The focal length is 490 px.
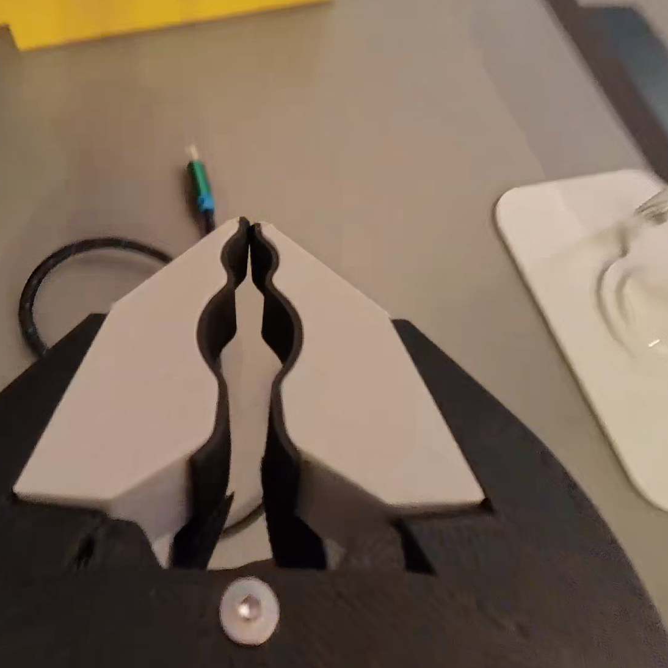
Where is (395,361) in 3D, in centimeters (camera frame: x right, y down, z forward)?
(1.0, 0.4, 9.0)

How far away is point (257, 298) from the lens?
0.293 m

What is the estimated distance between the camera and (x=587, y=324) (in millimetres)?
368

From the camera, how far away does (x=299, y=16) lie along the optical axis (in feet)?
1.240

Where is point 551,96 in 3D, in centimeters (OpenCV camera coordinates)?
(18.3, -21.0, 44.4)

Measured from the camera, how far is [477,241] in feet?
1.198

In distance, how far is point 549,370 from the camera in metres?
0.350

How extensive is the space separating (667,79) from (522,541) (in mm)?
590

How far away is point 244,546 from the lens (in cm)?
25.4

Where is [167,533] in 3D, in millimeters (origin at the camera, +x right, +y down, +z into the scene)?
(-26, 29, 75)

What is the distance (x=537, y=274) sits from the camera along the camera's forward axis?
368mm

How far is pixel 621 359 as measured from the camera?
36.8cm

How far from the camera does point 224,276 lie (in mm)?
103
